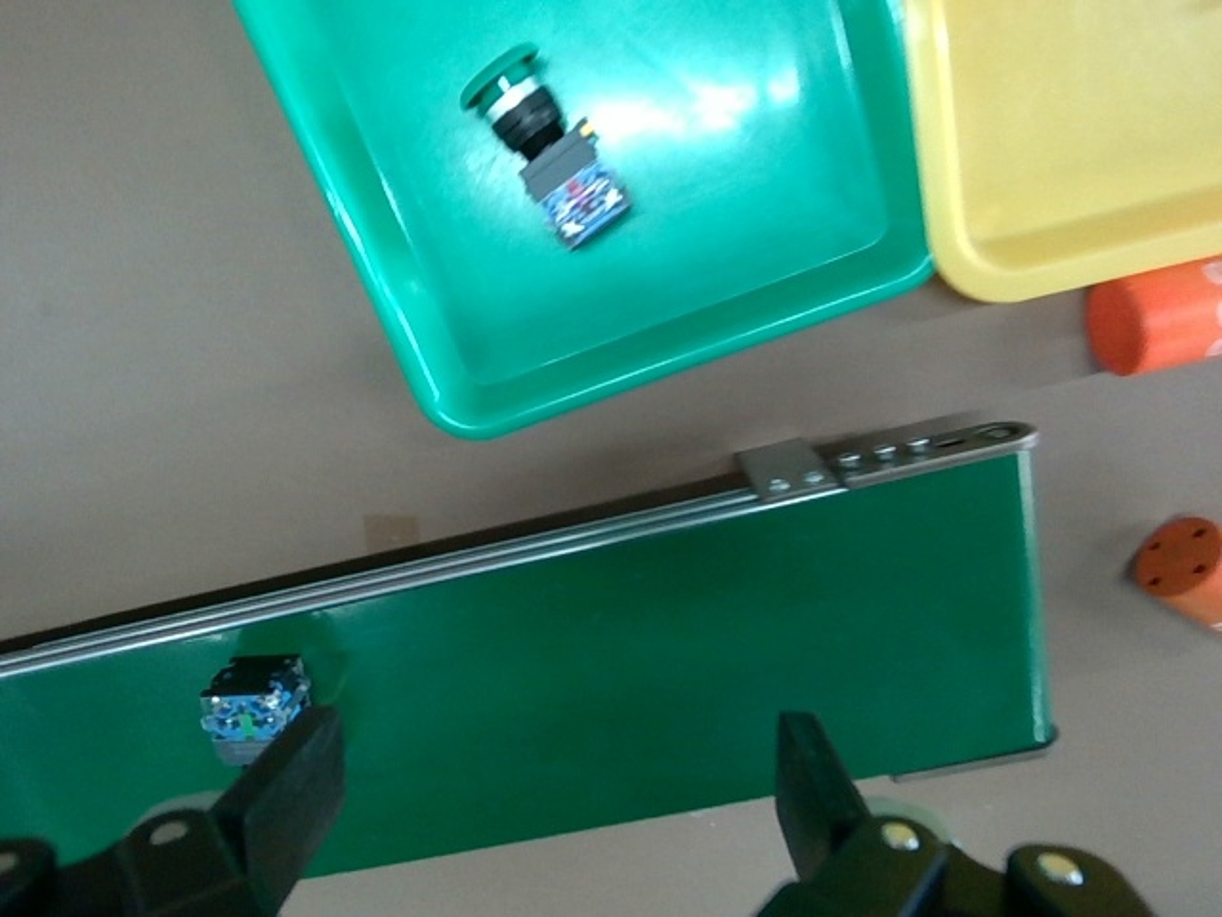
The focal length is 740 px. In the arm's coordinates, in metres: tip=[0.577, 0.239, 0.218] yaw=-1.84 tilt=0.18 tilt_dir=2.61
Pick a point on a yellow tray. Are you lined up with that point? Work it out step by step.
Yellow tray: at (1072, 113)
Going straight down, the gripper lands at: (610, 453)
Error right in the image ≈ 0.203 m
Error up in the image ≈ 0.156 m
Image right, in the arm's axes = (cos(yaw), sin(yaw)) = (cos(-1.84), sin(-1.84)) = (-0.266, -0.964)
Image up, in the arm's axes = (-sin(yaw), cos(yaw)) = (0.964, -0.266)
Move = error right · image right + error up · image up = 0.203 · (-0.266, -0.964) + 0.156 · (0.964, -0.266) = (0.096, -0.237) m
New position = tip + move = (0.577, 0.239) + (0.096, -0.237) = (0.673, 0.002) m
Distance to move = √(0.096² + (-0.237)²) = 0.256 m
Lined up (within 0.02 m)? 0.256 ≥ 0.02, so no
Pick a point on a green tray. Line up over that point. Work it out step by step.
Green tray: at (753, 125)
Going straight down, the gripper lands at: (610, 453)
Error right in the image ≈ 0.065 m
Error up in the image ≈ 0.152 m
Image right, in the arm's axes = (cos(yaw), sin(yaw)) = (cos(-1.84), sin(-1.84)) = (-0.266, -0.964)
Image up, in the arm's axes = (-sin(yaw), cos(yaw)) = (0.964, -0.266)
Move = error right · image right + error up · image up = 0.065 · (-0.266, -0.964) + 0.152 · (0.964, -0.266) = (0.129, -0.103) m
New position = tip + move = (0.577, 0.239) + (0.129, -0.103) = (0.706, 0.136) m
Distance to move = √(0.129² + (-0.103)²) = 0.165 m
Lined up before the move (within 0.02 m)? 0.165 ≥ 0.02, so no
